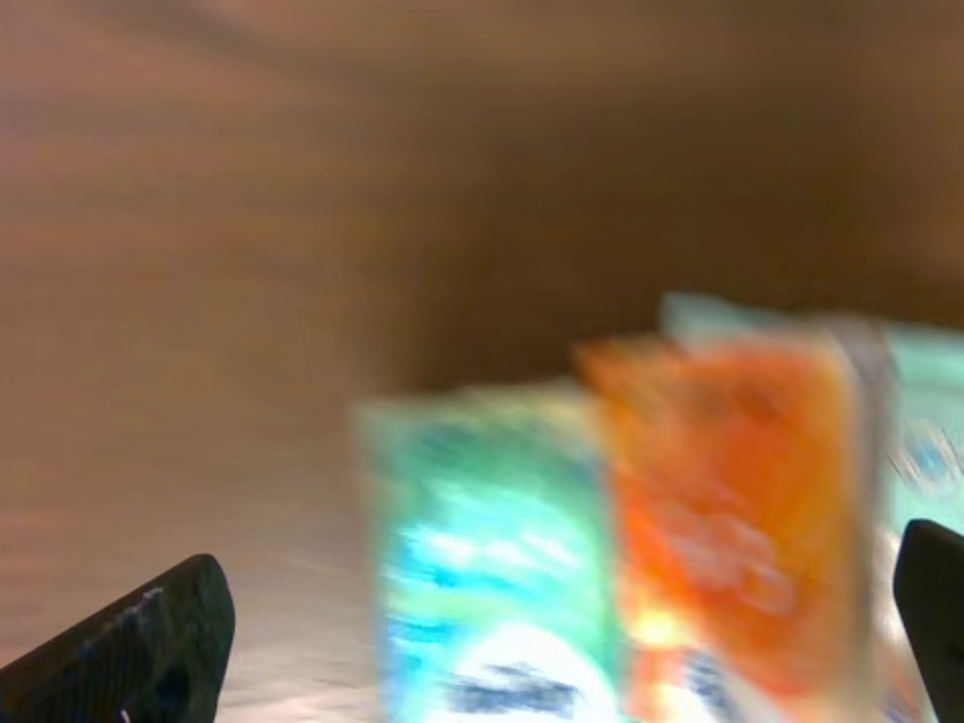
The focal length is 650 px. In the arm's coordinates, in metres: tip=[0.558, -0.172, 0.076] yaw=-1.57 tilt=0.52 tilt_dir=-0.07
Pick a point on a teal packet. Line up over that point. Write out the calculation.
Teal packet: at (491, 563)
Where the gripper would land: (535, 535)
Gap right in the image: about -0.009 m
Gap up in the image: about -0.006 m
Image right, in the arm's axes = (cos(yaw), sin(yaw)) = (cos(-1.57), sin(-1.57)) = (0.001, -1.000)
Image up, in the arm's axes = (-sin(yaw), cos(yaw)) = (1.000, 0.001)
Move = gap right * image right + gap up * image up = -0.009 * (0.001, -1.000) + (-0.006) * (1.000, 0.001) = (-0.006, 0.009) m
New position = tip + move = (0.558, -0.172) + (-0.006, 0.009) = (0.552, -0.163) m
Distance to move = sqrt((-0.006)^2 + 0.009^2) = 0.011 m
Lined up before moving (within 0.02 m)? 0.011 < 0.02, so yes
